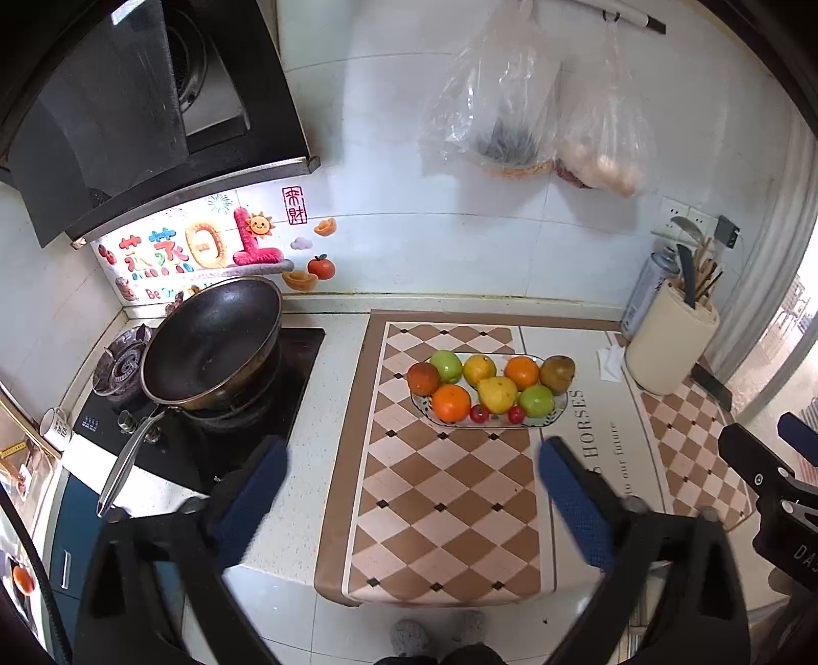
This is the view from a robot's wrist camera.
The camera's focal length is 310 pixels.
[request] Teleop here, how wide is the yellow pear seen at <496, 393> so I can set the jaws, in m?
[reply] Approximately 0.062 metres
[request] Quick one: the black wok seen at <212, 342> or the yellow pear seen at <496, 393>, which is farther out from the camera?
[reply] The black wok
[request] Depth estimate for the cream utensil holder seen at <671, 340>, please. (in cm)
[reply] Approximately 43.8 centimetres
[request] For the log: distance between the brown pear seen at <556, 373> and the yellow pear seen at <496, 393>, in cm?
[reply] Approximately 10.9 centimetres
